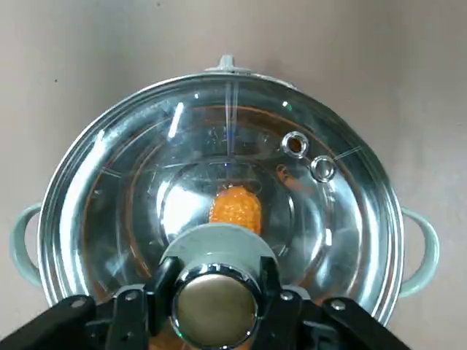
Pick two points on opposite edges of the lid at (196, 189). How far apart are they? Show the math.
Actual size ≈ 21.0 cm
Edges: (52, 180), (397, 202)
Apparent size = √((397 − 52)² + (202 − 180)²) = 346 px
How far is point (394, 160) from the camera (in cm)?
31.7
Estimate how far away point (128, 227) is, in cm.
19.7
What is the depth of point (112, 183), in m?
0.188
